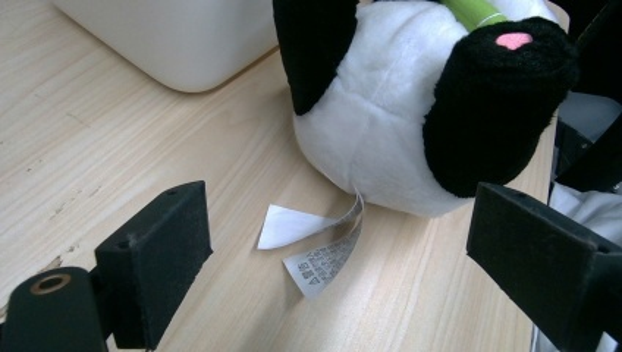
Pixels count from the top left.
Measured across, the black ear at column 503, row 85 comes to 0.046 m.
